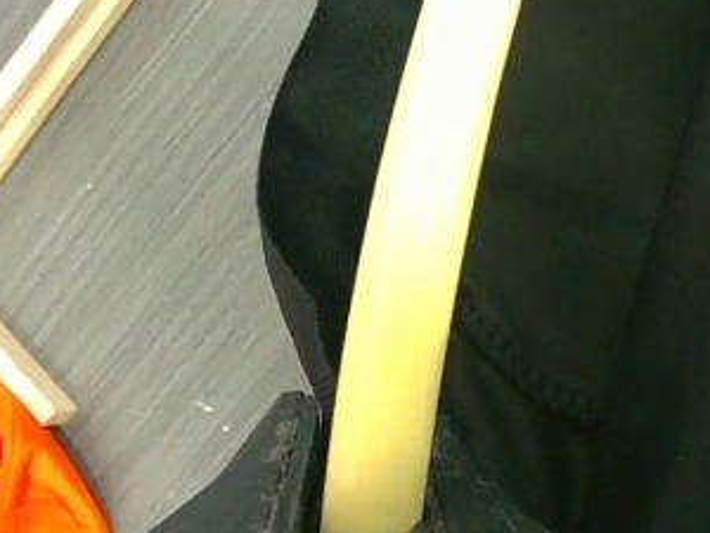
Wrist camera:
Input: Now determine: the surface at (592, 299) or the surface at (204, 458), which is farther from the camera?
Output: the surface at (204, 458)
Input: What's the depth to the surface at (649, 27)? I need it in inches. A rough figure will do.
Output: 7in
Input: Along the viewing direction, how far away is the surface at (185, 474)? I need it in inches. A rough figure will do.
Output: 22in
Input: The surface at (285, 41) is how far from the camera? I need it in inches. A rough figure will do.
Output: 22in
